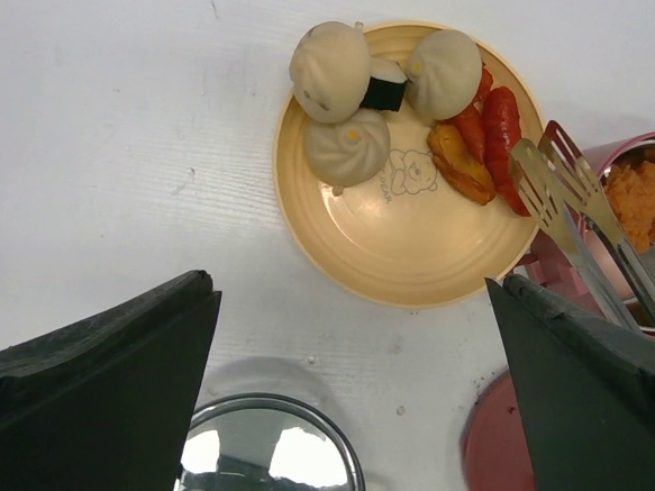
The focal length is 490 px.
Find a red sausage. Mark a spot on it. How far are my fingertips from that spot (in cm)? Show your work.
Where the fingertips would meet: pixel (355, 282), depth ≈ 14.9 cm
Red sausage: pixel (499, 115), depth ≈ 33.2 cm
Forward = object depth - fingertip depth = 33.2 - 14.9 = 18.3 cm
Right of the fingertips ≈ 9.2 cm
Down from the fingertips ≈ -9.3 cm
Total distance = √(forward² + right² + down²) = √(18.3² + 9.2² + (-9.3)²) = 22.5 cm
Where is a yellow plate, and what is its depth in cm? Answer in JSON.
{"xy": [400, 238], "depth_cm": 35.8}
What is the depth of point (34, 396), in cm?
7.1
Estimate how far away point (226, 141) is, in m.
0.339
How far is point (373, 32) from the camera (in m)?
0.325
